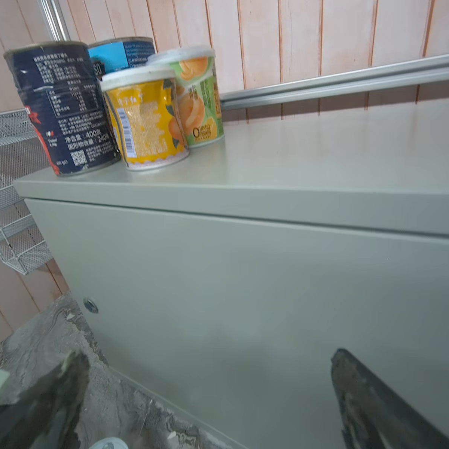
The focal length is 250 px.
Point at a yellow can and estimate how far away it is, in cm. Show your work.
Position in the image: (140, 89)
Edges: (112, 123), (178, 112)
Size in pixels = sqrt((178 - 112)**2 + (123 - 112)**2) = 67 px
Actual size ~ 5.9 cm
Depth = focal length * actual size / size in pixels = 250 * 5.9 / 67 = 22.0 cm
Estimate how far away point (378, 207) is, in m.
0.118
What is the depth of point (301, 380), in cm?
20.2
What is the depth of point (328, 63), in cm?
42.3
